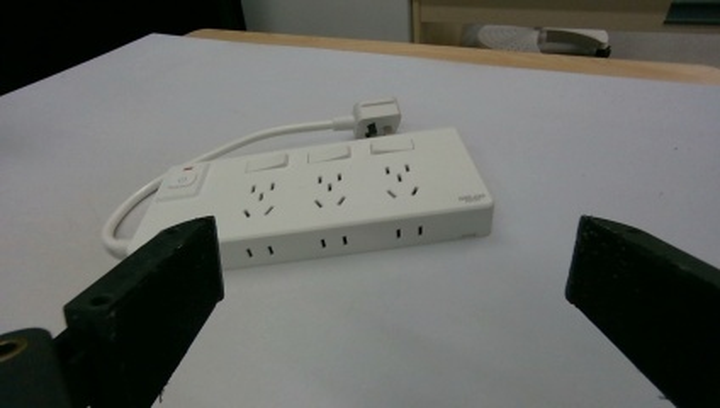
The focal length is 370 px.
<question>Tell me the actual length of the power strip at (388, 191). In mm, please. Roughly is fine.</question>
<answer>210</answer>
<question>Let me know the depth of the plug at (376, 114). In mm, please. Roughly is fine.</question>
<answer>281</answer>
